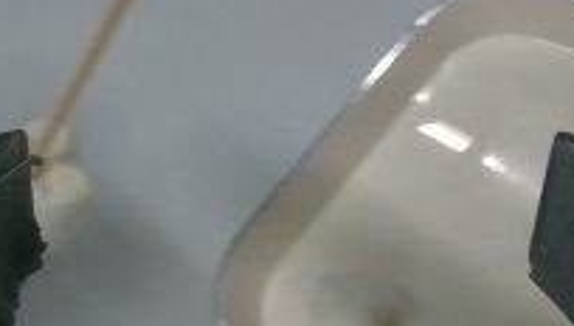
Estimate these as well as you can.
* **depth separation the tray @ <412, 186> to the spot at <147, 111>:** 75 mm.
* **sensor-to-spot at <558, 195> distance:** 96 mm.
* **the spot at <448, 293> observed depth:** 183 mm.
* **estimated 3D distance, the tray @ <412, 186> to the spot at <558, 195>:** 109 mm.
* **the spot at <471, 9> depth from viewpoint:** 213 mm.
